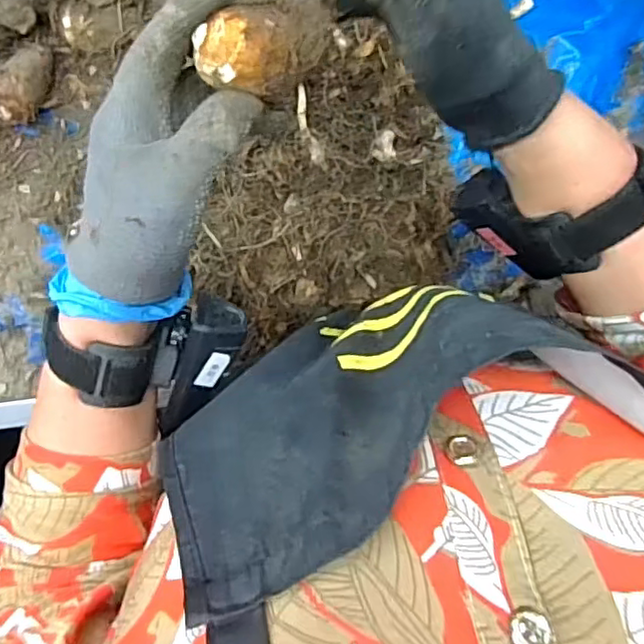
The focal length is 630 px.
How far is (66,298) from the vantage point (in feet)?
0.910

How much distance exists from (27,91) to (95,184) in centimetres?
23.6

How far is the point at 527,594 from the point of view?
0.720ft

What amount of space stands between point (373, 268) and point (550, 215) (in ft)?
0.556

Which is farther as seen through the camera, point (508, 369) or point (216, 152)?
point (508, 369)

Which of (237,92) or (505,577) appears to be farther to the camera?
(237,92)

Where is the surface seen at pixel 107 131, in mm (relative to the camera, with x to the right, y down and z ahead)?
(-94, -84, 254)

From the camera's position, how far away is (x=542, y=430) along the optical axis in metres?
0.263

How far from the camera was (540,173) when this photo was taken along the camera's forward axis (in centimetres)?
30.1

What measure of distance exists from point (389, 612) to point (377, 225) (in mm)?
293

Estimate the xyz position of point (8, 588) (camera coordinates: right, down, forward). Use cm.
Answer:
(-15.7, 12.8, 32.3)

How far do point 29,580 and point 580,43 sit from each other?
512 millimetres

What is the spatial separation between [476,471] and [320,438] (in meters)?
0.059

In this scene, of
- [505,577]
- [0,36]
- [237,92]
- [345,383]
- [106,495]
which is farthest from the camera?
[0,36]

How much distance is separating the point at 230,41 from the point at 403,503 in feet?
0.616

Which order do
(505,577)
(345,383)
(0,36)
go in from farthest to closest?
(0,36)
(345,383)
(505,577)

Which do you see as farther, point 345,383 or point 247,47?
point 345,383

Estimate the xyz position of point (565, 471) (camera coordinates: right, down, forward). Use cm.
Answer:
(8.3, 4.8, 24.8)

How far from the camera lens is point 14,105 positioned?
427 mm

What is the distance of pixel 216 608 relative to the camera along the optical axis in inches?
8.75

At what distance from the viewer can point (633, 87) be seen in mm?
492

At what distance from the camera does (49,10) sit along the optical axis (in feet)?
1.369

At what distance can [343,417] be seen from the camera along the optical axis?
10.72 inches
